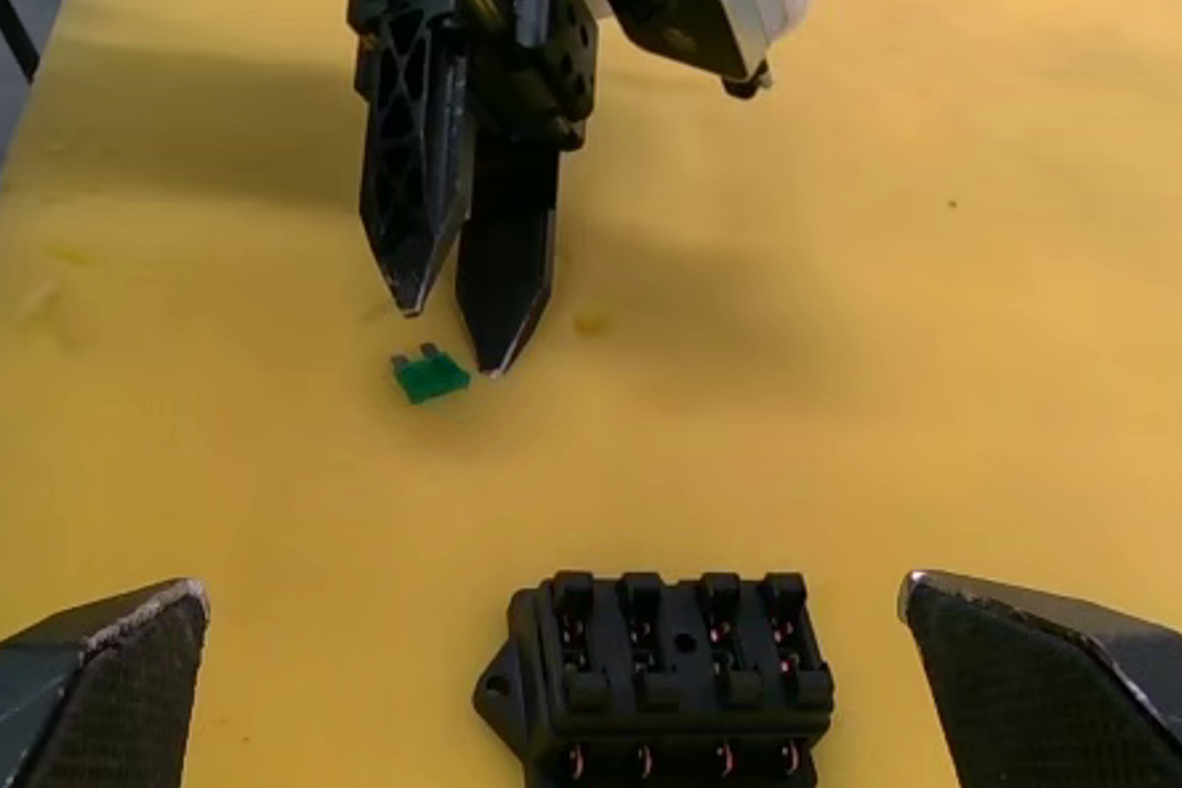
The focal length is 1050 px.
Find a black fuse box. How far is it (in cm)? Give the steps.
Position in the image: (634, 690)
Edges: (477, 689), (831, 689)
Size in the image = 831 - 477 = 354 px
Real size ≈ 7.7 cm
Depth = focal length × real size / size in the image = 1050 × 7.7 / 354 = 22.8 cm
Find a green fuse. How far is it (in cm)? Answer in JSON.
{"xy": [432, 374], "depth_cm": 29.1}
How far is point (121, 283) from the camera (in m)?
0.301
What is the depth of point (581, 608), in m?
0.229
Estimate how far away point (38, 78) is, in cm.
35.7
